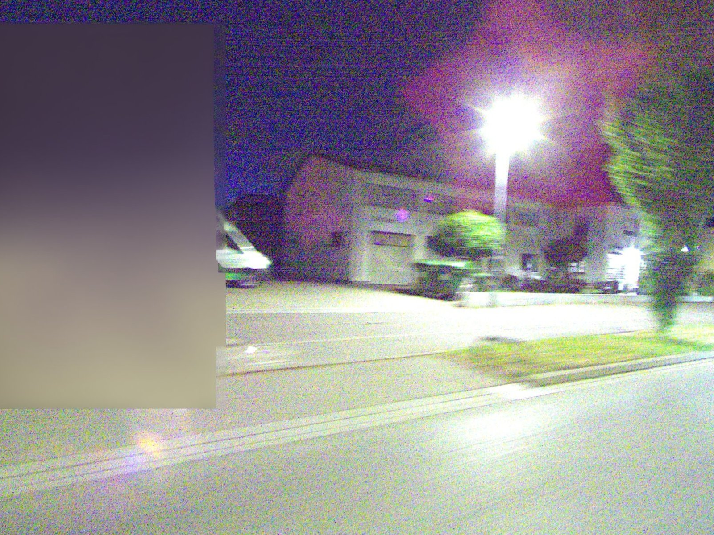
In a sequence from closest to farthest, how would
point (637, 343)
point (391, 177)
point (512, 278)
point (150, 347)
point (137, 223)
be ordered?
1. point (150, 347)
2. point (637, 343)
3. point (137, 223)
4. point (391, 177)
5. point (512, 278)

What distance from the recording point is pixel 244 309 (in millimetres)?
10763

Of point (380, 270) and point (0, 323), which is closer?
point (0, 323)

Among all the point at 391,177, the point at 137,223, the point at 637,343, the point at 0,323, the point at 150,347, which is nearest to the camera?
the point at 150,347

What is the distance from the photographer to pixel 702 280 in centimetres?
2476

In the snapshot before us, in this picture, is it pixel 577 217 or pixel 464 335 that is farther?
pixel 577 217

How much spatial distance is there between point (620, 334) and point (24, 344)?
11.0 meters

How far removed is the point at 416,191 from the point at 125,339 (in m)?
21.1

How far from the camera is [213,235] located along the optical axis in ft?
52.0

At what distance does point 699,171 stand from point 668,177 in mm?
522

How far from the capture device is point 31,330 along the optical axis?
7.14 m

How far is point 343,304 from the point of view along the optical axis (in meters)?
12.8

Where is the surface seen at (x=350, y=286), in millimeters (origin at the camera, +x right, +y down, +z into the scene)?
(-307, 805, 18819)

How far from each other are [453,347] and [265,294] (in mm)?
7681

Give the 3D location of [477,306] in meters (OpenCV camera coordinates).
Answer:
(3.93, 1.22, 14.48)

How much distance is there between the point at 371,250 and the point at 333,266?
248cm

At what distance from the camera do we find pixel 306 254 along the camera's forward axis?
28659 millimetres

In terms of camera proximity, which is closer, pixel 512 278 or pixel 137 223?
pixel 137 223

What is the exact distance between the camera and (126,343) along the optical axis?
21.9 feet

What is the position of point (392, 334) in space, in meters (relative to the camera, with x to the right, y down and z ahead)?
(0.68, 1.26, 8.61)

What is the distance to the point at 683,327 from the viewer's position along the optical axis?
35.7ft

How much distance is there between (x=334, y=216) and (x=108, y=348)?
19736mm

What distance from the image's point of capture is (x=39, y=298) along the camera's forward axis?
28.9ft
